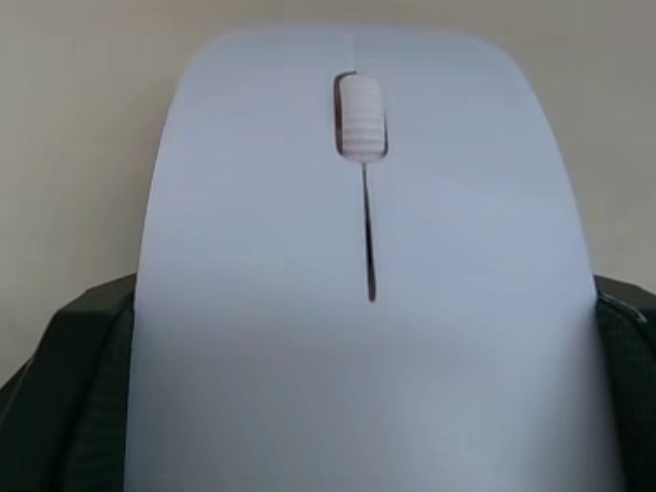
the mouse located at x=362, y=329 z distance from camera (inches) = 3.1
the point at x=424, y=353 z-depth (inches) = 3.1
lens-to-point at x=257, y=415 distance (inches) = 3.0
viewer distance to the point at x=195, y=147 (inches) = 3.6
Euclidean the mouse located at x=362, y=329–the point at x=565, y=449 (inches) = 1.0
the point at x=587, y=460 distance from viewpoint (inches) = 3.1
